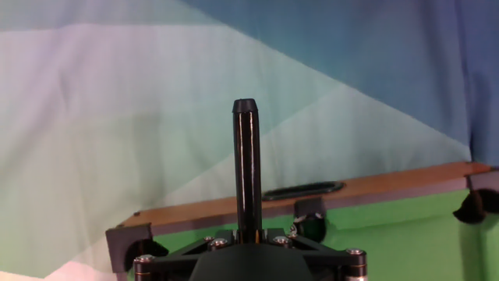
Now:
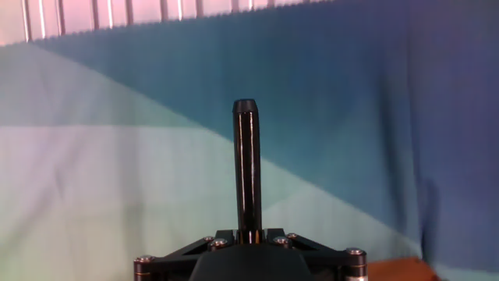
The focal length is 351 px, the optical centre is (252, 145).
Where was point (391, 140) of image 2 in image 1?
[434, 30]
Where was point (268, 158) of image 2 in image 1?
[293, 56]
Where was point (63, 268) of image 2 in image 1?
[70, 188]
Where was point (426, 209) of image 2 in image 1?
[476, 107]
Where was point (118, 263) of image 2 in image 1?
[131, 180]
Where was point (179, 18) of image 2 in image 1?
out of view
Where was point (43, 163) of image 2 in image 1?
[46, 70]
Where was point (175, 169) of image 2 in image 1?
[191, 72]
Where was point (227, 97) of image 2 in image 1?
out of view
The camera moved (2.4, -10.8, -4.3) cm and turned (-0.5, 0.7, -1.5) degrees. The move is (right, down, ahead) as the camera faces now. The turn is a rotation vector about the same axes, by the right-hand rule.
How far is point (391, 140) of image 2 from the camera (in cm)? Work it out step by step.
Match in image 1: (434, 30)
Lens distortion: small
Corrected for the turn = (434, 30) rotated by (0.5, -0.7, 1.5) degrees = (432, 32)
Shift in y = 32 - 140 = -108 px
Pixels from centre = 32 - 145 = -113 px
Depth = (focal length × move down - pixels from centre × move ahead) / shift = (351 × (-10.8) - (-113) × (-4.3)) / (-108) = (-3790.8 - 485.9) / (-108) = -4276.7 / (-108) = 39.6 cm
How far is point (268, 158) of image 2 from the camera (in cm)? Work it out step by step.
Match in image 1: (293, 56)
Lens distortion: small
Corrected for the turn = (293, 56) rotated by (0.5, -0.7, 1.5) degrees = (291, 54)
Shift in y = 54 - 158 = -104 px
Pixels from centre = 54 - 145 = -91 px
Depth = (focal length × move down - pixels from centre × move ahead) / shift = (351 × (-10.8) - (-91) × (-4.3)) / (-104) = (-3790.8 - 391.3) / (-104) = -4182.1 / (-104) = 40.2 cm
